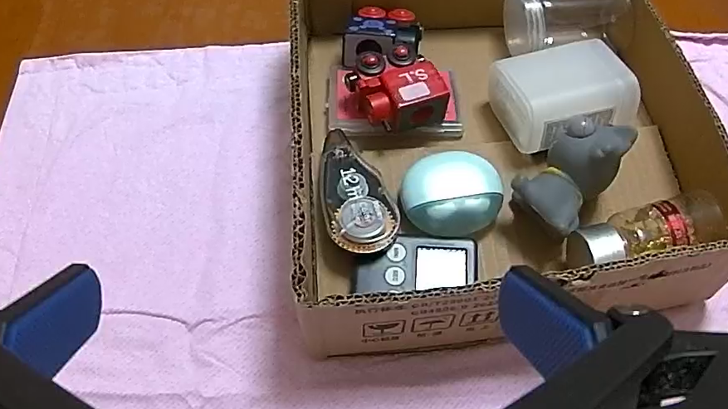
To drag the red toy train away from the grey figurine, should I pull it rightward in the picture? no
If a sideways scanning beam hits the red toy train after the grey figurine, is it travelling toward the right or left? left
